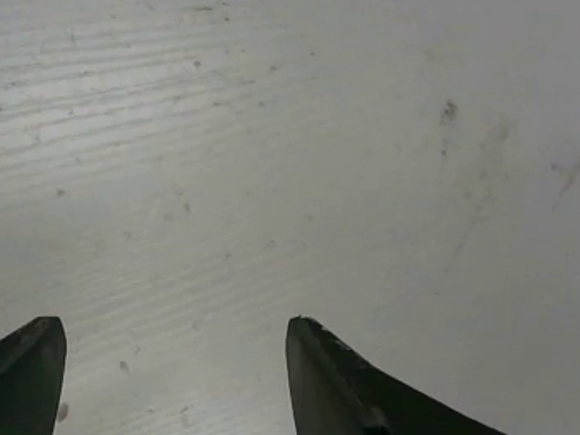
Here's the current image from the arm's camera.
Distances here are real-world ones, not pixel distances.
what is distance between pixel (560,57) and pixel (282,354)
205 mm
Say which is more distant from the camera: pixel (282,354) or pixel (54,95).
Pixel (282,354)
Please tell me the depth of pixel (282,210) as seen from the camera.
245 mm
